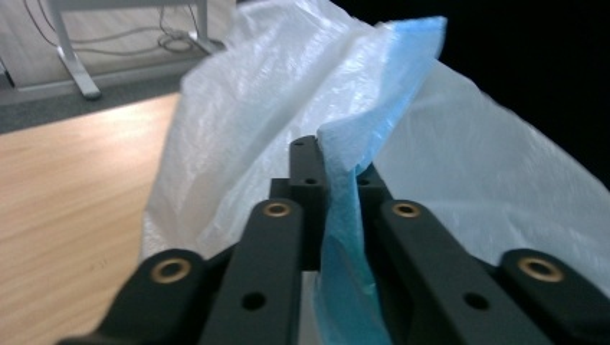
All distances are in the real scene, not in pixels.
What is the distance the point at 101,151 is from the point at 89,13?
2.27 m

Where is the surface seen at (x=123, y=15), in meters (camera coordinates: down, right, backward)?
(-1.084, -1.250, -2.128)

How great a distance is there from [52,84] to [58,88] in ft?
0.13

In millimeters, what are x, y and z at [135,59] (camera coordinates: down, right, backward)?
(-642, -959, -1761)

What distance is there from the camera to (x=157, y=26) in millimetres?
2090

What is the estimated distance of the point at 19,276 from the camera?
0.27 metres

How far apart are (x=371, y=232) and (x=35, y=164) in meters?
0.43

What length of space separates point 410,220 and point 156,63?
78.78 inches

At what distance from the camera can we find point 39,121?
4.185 feet

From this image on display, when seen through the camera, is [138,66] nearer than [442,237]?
No

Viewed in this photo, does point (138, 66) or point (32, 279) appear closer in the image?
point (32, 279)

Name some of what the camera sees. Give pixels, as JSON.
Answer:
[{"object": "blue band", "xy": [346, 216]}]

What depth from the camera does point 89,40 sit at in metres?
1.80

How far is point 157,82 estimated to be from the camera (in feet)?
5.37

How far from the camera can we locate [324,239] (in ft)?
0.29

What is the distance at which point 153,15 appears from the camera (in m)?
2.21

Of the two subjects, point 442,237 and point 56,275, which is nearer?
point 442,237

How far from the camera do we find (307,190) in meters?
0.09
